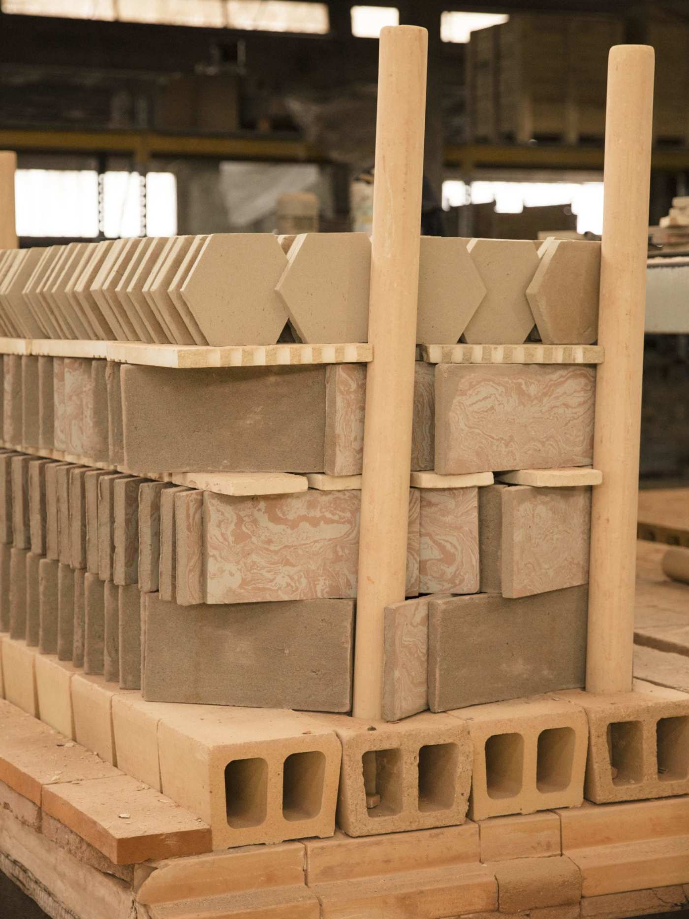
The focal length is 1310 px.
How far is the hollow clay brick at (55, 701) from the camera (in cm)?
453.1
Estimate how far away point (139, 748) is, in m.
3.926
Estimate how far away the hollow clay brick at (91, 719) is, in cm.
422.3
